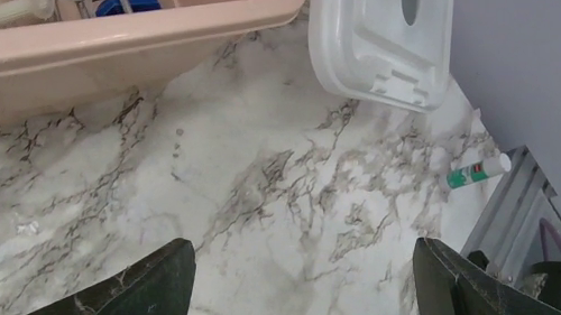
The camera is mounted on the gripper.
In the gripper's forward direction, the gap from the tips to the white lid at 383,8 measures 219 millimetres.
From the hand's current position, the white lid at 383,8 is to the right.
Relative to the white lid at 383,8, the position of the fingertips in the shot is lower.
